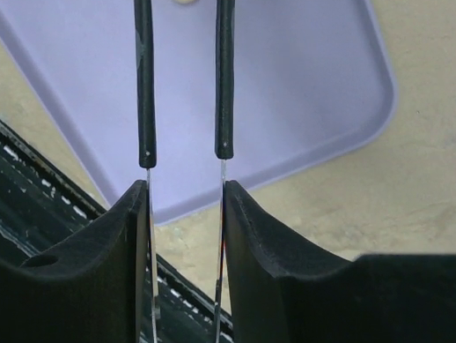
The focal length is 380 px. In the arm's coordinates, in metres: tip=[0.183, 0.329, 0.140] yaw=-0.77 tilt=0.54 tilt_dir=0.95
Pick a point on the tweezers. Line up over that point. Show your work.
Tweezers: at (226, 133)
Going straight down, the gripper lands at: (205, 105)
Offset right in the picture ≈ 0.015 m
Offset up in the picture ≈ 0.023 m (measured parallel to the ground, though from here the point appears below the landing spot)
Picture right, in the arm's axes = (cos(yaw), sin(yaw)) = (cos(-0.77), sin(-0.77)) = (0.718, -0.696)
Picture up, in the arm's axes = (-sin(yaw), cos(yaw)) = (0.696, 0.718)
Move = offset right × picture right + offset up × picture up = 0.015 × (0.718, -0.696) + 0.023 × (0.696, 0.718) = (0.027, 0.006) m
Target = tip + move = (0.183, 0.329) + (0.027, 0.006) = (0.210, 0.335) m
Length of the move = √(0.027² + 0.006²) = 0.028 m
Already lined up (within 0.02 m)? 0.028 ≥ 0.02, so no
